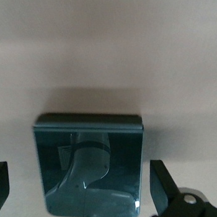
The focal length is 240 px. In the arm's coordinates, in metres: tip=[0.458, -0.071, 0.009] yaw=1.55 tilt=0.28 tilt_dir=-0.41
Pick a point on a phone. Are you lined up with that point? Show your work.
Phone: pixel (88, 167)
Spot straight below the gripper: (79, 165)
Gap right in the image ≈ 0.007 m
Gap up in the image ≈ 0.004 m
Image right, in the arm's axes = (cos(yaw), sin(yaw)) = (cos(1.55), sin(1.55)) = (0.021, 1.000)
Image up, in the arm's axes = (-sin(yaw), cos(yaw)) = (-1.000, 0.021)
Move = gap right × image right + gap up × image up = 0.007 × (0.021, 1.000) + 0.004 × (-1.000, 0.021) = (-0.004, 0.007) m
New position = tip + move = (0.458, -0.071) + (-0.004, 0.007) = (0.454, -0.064) m
Length of the move = √((-0.004)² + 0.007²) = 0.008 m
Lined up (within 0.02 m)? 0.008 < 0.02, so yes
